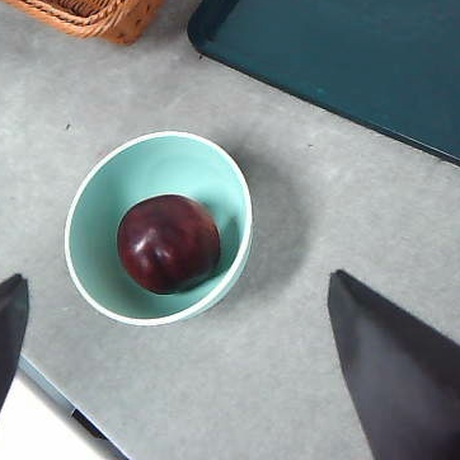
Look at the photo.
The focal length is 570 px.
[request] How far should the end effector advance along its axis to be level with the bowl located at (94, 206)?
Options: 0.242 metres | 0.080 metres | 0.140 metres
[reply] 0.242 metres
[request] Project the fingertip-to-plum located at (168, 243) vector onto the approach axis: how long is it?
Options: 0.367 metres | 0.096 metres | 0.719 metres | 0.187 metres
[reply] 0.187 metres
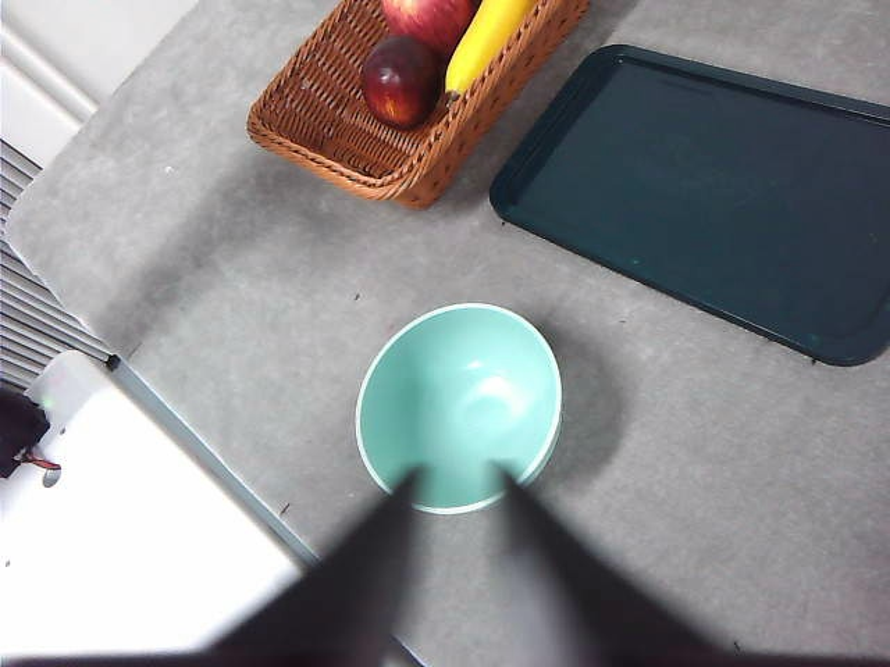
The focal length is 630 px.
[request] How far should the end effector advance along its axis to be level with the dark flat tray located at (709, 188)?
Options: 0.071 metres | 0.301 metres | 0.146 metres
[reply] 0.301 metres
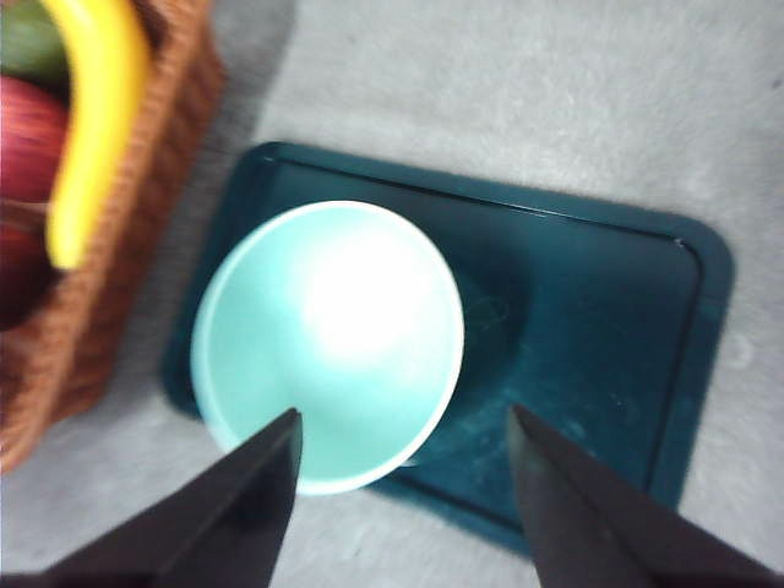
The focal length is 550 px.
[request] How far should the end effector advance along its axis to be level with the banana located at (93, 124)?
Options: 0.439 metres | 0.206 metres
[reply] 0.206 metres
